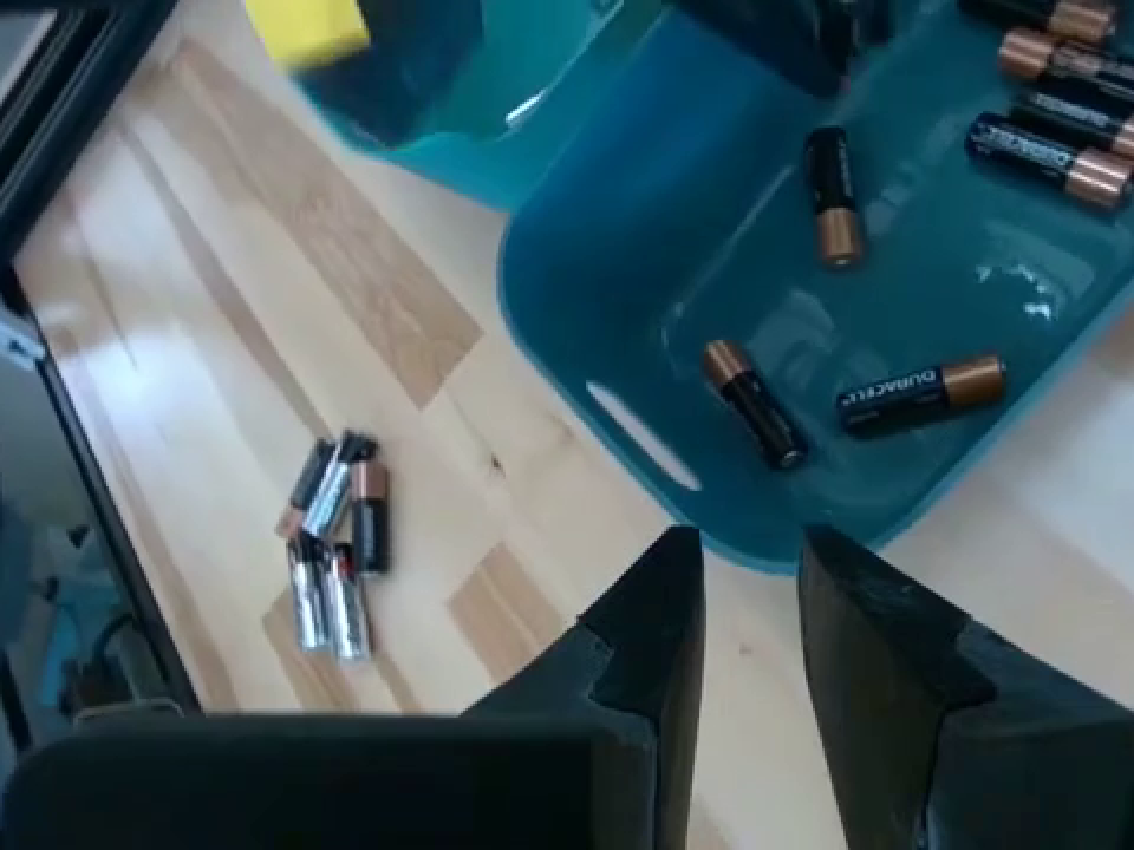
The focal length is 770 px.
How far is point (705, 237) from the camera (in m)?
0.276
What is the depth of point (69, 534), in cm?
45.0
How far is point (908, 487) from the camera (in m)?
0.235
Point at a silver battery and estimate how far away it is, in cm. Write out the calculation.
Position in the image: (343, 582)
Opposite edges: (338, 544), (354, 658)
Span in pixels = √((354 - 338)² + (658 - 544)²) = 115 px
True span ≈ 4.9 cm
Distance from the camera = focal length · true span / span in pixels = 770 · 4.9 / 115 = 32.8 cm
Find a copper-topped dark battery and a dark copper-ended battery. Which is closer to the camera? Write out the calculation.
Copper-topped dark battery: pixel (743, 390), depth ≈ 25.5 cm
Dark copper-ended battery: pixel (932, 393), depth ≈ 22.7 cm
Compare the depths: 22.7 < 25.5
Closer: dark copper-ended battery
